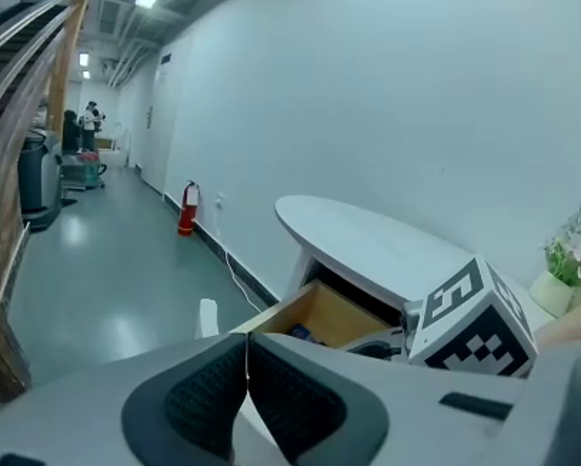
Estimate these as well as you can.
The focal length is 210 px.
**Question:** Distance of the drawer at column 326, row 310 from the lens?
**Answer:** Approximately 462 mm.

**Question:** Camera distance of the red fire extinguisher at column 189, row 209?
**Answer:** I'd estimate 1695 mm.

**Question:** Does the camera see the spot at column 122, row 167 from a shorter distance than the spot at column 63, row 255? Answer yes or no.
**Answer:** no

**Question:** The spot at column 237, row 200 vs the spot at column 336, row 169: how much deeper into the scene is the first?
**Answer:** Just about 487 mm.

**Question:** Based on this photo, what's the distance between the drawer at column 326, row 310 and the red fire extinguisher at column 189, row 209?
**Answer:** That's roughly 1589 mm.

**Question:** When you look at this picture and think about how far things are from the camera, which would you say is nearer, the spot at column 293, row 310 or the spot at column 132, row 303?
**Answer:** The spot at column 293, row 310, by the look of it.

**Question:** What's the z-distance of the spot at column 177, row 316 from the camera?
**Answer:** 994 mm, roughly.

